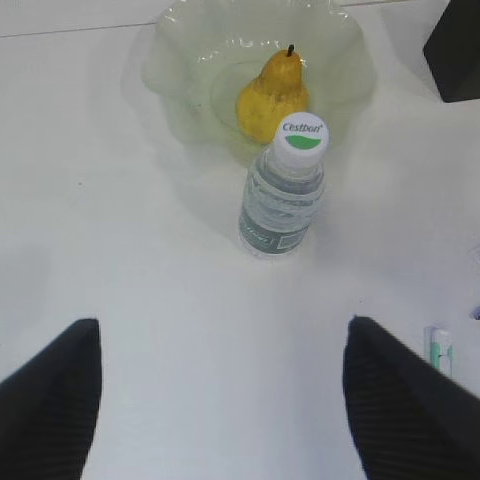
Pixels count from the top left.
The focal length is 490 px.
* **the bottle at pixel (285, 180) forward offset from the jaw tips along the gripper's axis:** 8 inches
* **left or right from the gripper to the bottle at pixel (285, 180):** right
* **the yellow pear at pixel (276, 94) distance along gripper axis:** 14 inches
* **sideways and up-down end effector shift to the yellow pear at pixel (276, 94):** 2 inches to the right, 1 inch up
